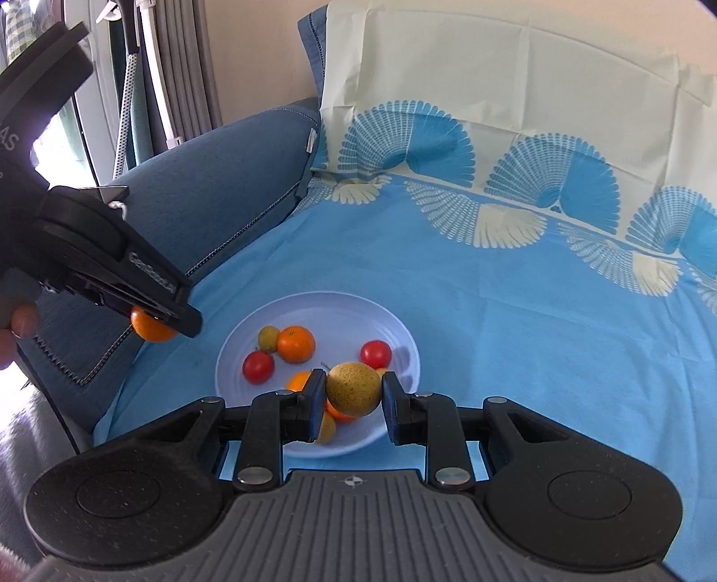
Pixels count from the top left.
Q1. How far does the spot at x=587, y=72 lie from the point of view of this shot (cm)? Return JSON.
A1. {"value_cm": 37.5}

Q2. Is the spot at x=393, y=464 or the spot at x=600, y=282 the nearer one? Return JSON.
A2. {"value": "spot at x=393, y=464"}

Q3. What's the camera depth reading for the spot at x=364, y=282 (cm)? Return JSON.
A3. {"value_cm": 42.9}

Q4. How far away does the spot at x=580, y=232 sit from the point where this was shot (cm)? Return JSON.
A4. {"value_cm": 49.6}

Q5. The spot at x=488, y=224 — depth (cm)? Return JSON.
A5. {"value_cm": 51.0}

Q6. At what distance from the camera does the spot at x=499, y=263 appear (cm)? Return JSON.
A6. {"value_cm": 44.9}

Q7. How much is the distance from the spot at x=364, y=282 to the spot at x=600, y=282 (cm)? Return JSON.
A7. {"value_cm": 35.9}

